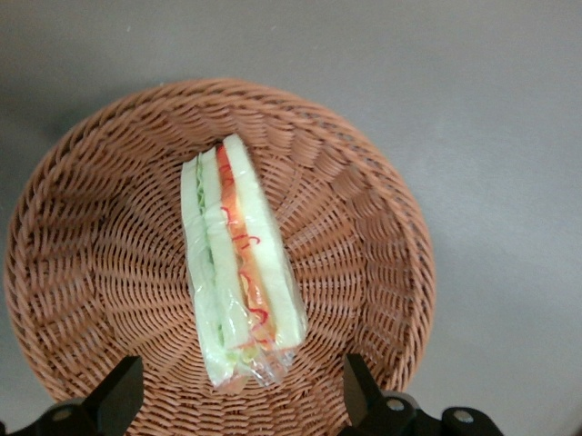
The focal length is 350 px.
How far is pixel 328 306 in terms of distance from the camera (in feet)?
0.935

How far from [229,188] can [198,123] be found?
5.7cm

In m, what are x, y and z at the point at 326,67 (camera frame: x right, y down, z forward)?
(0.025, -0.115, 0.261)

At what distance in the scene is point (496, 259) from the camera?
29.5 centimetres

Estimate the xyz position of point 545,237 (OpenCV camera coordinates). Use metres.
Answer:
(0.210, 0.012, 0.292)

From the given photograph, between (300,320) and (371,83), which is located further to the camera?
(371,83)

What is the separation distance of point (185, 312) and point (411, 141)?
22.6cm

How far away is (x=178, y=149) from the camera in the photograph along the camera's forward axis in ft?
0.856

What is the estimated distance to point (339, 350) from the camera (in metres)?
0.296

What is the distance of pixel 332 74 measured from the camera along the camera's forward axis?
262 mm

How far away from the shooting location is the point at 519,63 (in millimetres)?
263

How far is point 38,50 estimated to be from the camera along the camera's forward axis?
0.256 meters

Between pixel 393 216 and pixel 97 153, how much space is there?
19.8 cm

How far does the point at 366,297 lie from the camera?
0.948 ft

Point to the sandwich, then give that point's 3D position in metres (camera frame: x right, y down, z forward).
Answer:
[239,277], at (-0.028, 0.028, 0.181)

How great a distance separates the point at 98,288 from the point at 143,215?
0.243 feet

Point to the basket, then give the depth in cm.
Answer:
(382, 218), 24.3 cm

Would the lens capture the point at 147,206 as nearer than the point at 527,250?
Yes

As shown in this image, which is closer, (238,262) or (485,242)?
(238,262)
